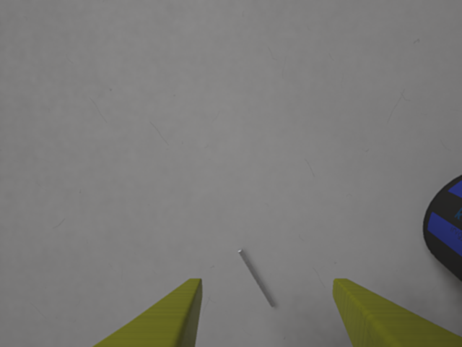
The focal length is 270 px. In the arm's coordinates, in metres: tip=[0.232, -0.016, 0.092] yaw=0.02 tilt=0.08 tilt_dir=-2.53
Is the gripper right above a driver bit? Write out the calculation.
Driver bit: at (255, 277)
Spot straight below the gripper: (263, 209)
Offset right in the picture ≈ -0.005 m
Offset up in the picture ≈ -0.048 m
Picture right, in the arm's axes = (cos(yaw), sin(yaw)) = (cos(0.02), sin(0.02)) = (1.000, 0.020)
Picture up, in the arm's axes = (-sin(yaw), cos(yaw)) = (-0.020, 1.000)
Move = offset right × picture right + offset up × picture up = -0.005 × (1.000, 0.020) + (-0.048) × (-0.020, 1.000) = (-0.004, -0.048) m
Goal = tip + move = (0.232, -0.016) + (-0.004, -0.048) = (0.228, -0.064) m
Length of the move = √((-0.004)² + (-0.048)²) = 0.048 m
Lined up (within 0.02 m)? 0.048 ≥ 0.02, so no
